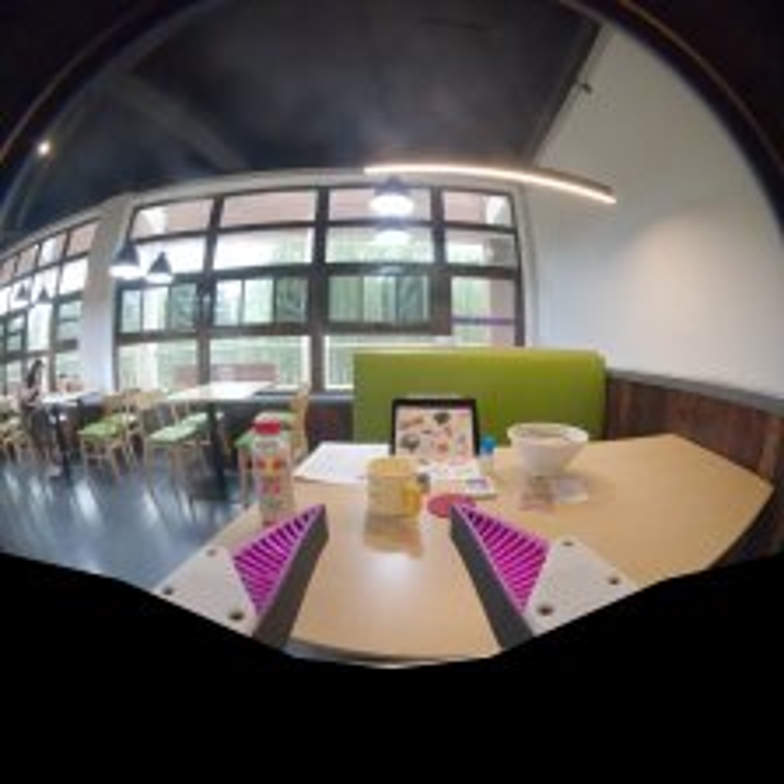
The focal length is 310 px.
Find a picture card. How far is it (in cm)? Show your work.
Position in the image: (435, 432)
Edge pixels: (393, 430), (477, 430)
Size in the image = 477 − 393 = 84 px
Real size ≈ 22.7 cm
Distance = focal length × real size ÷ size in the image = 310 × 22.7 ÷ 84 = 83.8 cm
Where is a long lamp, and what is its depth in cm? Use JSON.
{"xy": [491, 173], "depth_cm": 93.4}
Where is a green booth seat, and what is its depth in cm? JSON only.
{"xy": [481, 383], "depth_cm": 132.5}
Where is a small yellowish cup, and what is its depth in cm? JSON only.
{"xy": [397, 488], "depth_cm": 46.1}
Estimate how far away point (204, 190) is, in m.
2.37
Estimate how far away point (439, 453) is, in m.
0.77
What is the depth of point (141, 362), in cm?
265.7
